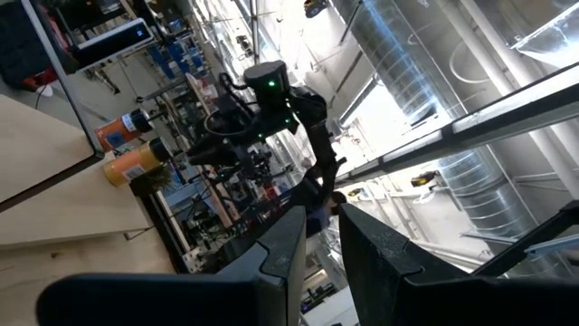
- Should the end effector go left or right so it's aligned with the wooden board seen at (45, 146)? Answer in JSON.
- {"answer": "left"}
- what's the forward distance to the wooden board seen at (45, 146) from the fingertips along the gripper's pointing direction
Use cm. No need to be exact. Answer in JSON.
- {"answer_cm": 28}
